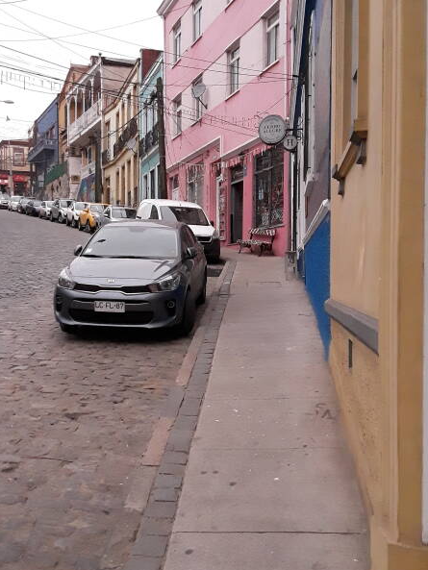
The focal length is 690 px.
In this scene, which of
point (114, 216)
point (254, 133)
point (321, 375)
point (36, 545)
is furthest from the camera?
point (114, 216)

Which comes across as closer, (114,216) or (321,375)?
(321,375)

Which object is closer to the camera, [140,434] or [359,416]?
[359,416]

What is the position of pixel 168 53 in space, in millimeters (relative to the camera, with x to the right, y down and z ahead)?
(-2012, -10315, 30363)

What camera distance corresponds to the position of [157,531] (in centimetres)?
355

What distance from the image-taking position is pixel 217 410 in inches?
219

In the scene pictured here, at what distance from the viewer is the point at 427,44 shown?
96.4 inches

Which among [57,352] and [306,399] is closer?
[306,399]

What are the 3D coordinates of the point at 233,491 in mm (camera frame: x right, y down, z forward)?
(111, 1201, 4008)

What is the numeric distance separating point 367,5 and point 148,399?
3.65 metres

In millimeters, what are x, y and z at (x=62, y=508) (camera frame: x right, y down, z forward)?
(-853, 1266, 3868)

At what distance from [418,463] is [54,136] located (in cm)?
6640

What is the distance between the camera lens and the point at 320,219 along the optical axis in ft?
25.4

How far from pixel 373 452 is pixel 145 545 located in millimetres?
1206

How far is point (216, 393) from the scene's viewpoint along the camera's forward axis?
6066 millimetres

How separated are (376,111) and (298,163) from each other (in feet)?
41.8

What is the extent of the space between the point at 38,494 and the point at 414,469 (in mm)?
2397

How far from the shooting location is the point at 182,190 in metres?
30.1

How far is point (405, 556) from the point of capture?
2.53 m

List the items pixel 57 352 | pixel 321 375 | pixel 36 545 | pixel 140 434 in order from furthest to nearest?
pixel 57 352
pixel 321 375
pixel 140 434
pixel 36 545

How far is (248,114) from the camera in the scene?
21.5m

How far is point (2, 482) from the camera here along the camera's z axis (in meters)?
4.20

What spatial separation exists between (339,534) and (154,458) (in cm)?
156
